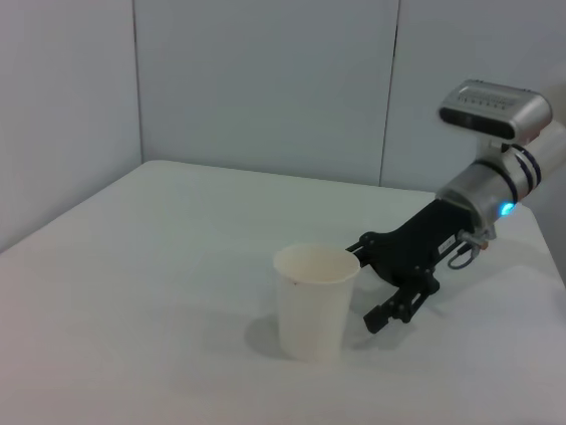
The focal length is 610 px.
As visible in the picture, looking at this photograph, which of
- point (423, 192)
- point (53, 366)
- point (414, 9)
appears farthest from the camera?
point (423, 192)

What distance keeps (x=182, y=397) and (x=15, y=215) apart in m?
0.34

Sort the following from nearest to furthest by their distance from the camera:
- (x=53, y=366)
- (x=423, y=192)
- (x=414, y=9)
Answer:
(x=53, y=366), (x=414, y=9), (x=423, y=192)

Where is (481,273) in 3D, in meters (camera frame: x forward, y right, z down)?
(0.688, 0.221, 0.069)

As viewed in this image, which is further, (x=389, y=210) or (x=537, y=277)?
(x=389, y=210)

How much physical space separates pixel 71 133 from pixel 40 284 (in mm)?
250

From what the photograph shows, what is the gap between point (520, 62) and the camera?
0.83 m

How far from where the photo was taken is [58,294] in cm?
57.7

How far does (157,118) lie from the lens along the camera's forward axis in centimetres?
95.3

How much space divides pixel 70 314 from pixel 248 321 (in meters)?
0.16

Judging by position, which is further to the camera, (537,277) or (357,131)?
(357,131)

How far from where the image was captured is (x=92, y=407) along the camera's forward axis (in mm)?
436

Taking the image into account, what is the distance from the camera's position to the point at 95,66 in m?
0.81

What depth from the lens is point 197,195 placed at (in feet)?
2.80

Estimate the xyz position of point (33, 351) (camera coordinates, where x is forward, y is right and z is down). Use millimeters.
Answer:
(492, -201, 112)

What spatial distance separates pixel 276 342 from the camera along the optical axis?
1.735ft

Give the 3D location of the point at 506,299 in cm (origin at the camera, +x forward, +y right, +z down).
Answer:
(63.4, 22.9, 9.0)

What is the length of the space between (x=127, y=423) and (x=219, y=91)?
0.59m

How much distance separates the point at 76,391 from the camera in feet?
1.48

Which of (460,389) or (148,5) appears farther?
(148,5)

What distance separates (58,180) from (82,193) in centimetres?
6.4

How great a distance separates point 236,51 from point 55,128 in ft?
0.94

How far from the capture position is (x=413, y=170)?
2.991 feet
